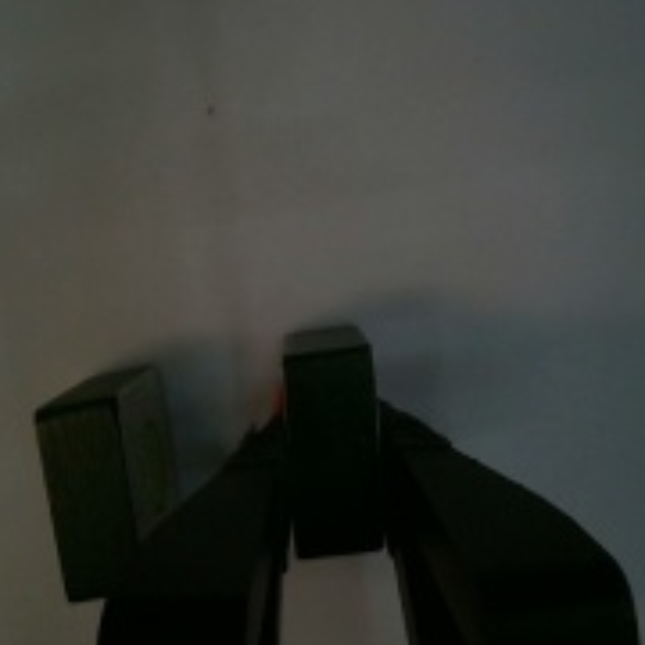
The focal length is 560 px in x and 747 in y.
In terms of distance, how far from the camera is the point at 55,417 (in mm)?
128

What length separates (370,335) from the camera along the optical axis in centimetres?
16.0

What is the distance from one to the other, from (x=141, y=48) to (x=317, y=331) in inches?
2.93

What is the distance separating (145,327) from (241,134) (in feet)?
0.160

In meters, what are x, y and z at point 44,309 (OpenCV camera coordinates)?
(-0.080, -0.003, 0.158)

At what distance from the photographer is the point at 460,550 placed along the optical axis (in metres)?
0.081

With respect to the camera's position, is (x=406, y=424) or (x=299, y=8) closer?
(x=406, y=424)

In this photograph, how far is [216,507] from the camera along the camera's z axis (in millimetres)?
94

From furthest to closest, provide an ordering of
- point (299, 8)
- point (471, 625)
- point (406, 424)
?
point (299, 8), point (406, 424), point (471, 625)

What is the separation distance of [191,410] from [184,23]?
0.079m

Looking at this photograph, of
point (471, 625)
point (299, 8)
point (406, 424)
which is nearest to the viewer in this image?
point (471, 625)

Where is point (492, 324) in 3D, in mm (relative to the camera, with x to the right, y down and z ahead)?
(48, 1, 160)

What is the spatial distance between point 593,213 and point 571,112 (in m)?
0.021

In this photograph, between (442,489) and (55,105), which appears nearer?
(442,489)

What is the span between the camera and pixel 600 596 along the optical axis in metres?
0.071

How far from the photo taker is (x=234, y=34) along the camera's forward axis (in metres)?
0.153

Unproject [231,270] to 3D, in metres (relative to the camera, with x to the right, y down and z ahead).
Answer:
(-0.026, -0.011, 0.158)

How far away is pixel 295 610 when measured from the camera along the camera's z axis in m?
0.166

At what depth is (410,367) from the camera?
6.32 inches

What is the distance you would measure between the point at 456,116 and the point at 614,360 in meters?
0.069

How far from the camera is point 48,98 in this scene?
15.4cm

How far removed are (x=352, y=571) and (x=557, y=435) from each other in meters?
0.067

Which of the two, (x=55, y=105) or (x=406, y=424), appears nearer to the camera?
(x=406, y=424)
